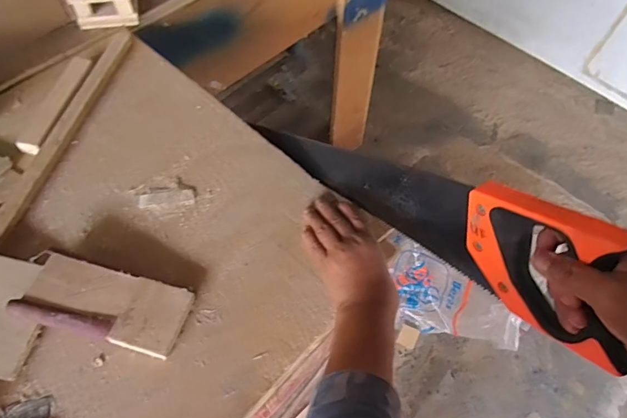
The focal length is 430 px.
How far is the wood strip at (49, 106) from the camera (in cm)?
55.4
